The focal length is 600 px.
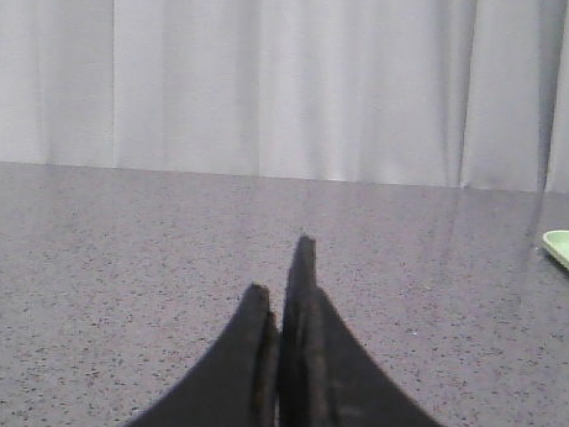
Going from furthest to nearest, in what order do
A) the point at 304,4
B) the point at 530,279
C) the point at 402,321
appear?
the point at 304,4 → the point at 530,279 → the point at 402,321

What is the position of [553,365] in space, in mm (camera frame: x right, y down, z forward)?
(156, 88, 356)

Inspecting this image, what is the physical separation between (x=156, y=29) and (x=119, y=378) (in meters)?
0.51

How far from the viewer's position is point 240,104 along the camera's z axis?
2.472 ft

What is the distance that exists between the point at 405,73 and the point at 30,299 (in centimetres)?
51.8

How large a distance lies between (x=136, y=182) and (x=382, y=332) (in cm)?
42.3

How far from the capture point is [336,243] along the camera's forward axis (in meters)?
0.54

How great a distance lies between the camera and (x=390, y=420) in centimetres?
7.0

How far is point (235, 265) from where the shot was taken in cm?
47.8

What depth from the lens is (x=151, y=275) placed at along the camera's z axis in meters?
0.45

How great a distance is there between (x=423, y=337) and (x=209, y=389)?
0.32 meters

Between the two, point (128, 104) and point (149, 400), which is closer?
point (149, 400)

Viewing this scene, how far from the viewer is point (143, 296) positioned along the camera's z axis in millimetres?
416

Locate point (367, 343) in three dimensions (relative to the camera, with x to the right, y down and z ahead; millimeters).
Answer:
(50, 78, 368)

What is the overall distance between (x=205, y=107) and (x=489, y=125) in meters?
0.36

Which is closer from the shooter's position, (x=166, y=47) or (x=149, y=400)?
(x=149, y=400)

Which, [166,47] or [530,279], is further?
[166,47]

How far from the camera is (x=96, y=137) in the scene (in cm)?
76.5

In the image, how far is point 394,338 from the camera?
1.235ft

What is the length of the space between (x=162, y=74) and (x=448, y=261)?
1.395ft

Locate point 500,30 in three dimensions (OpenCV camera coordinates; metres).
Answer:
(0.259, -0.220, 0.719)

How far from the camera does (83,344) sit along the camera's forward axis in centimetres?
35.1

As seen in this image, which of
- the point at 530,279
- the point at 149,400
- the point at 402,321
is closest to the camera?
the point at 149,400
